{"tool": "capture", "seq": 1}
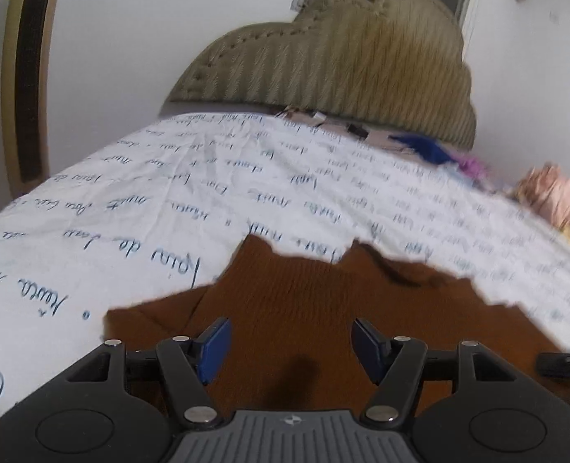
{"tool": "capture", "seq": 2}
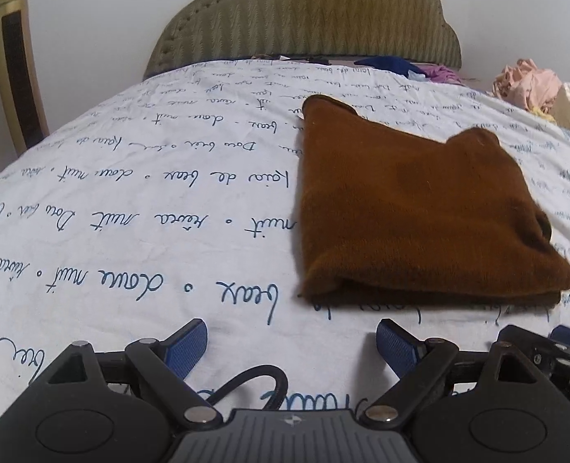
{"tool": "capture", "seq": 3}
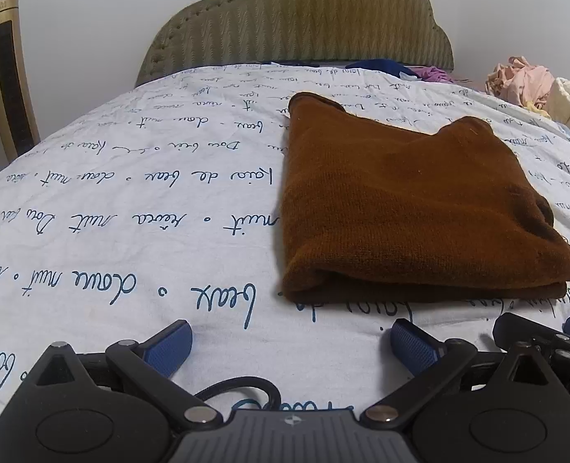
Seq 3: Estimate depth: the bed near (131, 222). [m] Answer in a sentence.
In camera coordinates, the bed near (131, 222) has a depth of 0.198 m.
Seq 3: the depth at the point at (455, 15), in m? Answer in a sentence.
The distance between the camera and the point at (455, 15) comes out to 1.619 m.
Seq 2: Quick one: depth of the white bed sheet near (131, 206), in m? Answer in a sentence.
The range from the camera to the white bed sheet near (131, 206) is 0.225 m.
